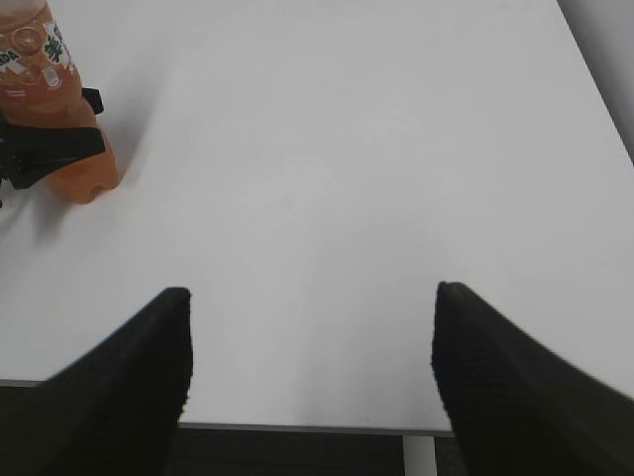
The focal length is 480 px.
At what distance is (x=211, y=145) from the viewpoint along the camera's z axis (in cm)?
48.2

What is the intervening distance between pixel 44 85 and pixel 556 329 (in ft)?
1.342

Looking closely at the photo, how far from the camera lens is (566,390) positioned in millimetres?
74

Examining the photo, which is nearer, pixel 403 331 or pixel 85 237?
pixel 403 331

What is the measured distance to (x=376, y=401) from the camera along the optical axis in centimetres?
33.8

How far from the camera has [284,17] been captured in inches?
23.96

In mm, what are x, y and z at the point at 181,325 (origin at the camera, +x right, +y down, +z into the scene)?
(-31, 24, 109)

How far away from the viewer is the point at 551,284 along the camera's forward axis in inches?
15.26

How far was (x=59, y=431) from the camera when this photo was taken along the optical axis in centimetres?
6.5

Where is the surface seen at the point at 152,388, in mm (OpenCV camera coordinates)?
(-32, 32, 94)

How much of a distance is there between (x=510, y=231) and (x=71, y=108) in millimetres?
366

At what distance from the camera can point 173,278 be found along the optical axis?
396 mm

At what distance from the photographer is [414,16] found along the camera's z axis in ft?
1.980

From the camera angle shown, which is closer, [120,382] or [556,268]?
[120,382]

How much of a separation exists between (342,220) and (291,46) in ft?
0.847

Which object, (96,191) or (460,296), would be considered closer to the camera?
(460,296)

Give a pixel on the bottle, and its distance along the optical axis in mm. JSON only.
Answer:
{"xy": [50, 110], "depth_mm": 357}

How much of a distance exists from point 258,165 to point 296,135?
0.175ft
